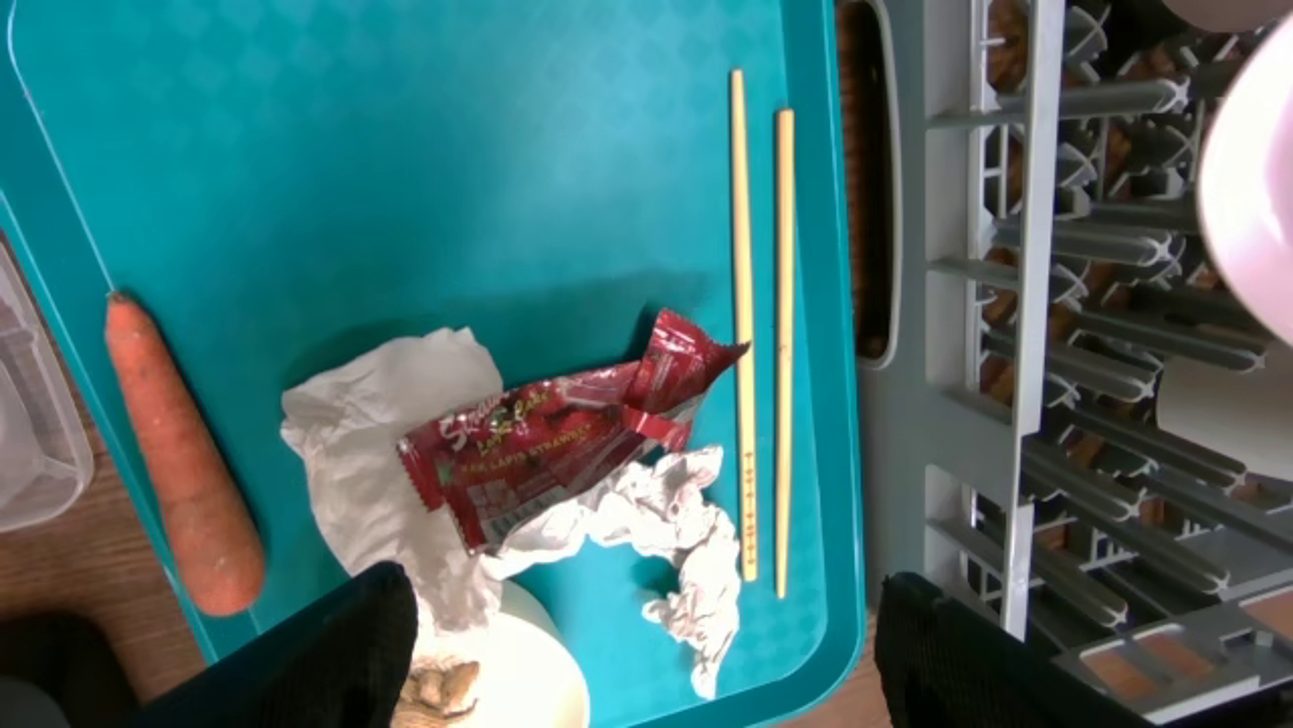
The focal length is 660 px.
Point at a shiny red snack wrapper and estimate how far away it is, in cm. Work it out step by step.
Pixel: (510, 456)
Edge pixels: (425, 502), (736, 346)
Size in pixels = √((736 - 425)² + (502 - 346)²) = 348 px
Actual size ≈ 13.2 cm
Depth = focal length × actual size / size in pixels = 660 × 13.2 / 348 = 25.0 cm
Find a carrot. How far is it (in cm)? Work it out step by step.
Pixel: (213, 536)
Edge pixels: (134, 301), (237, 612)
Size in pixels = √((237 - 134)² + (612 - 301)²) = 328 px
Actual size ≈ 12.5 cm
Depth = focal length × actual size / size in pixels = 660 × 12.5 / 328 = 25.2 cm
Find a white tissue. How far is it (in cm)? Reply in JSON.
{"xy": [419, 377], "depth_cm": 25.8}
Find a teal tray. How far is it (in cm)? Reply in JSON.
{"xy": [352, 172], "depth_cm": 24.5}
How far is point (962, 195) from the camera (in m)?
0.24
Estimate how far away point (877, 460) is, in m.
0.32
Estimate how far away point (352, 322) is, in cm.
26.0
